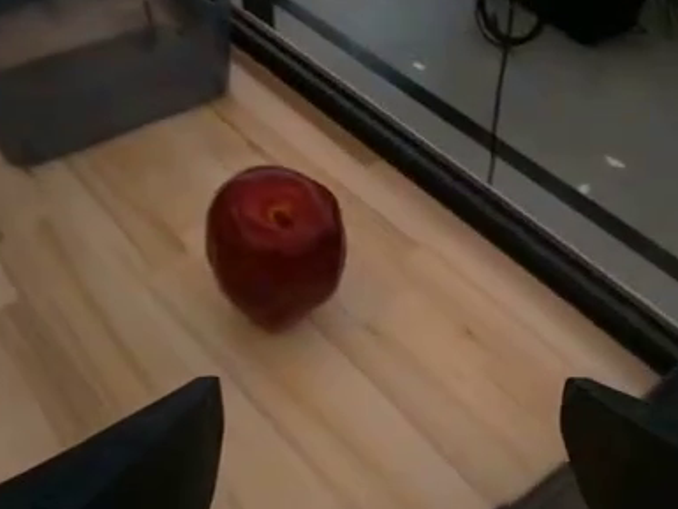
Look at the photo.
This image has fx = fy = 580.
In the photo, does the dark maroon round toy apple at pixel (275, 226) appear to the left of the hand? Return a boolean.
true
Project the fingertip-to-dark maroon round toy apple at pixel (275, 226) vector onto the approach axis: how long is it (centimetres)? Round it.
17 centimetres
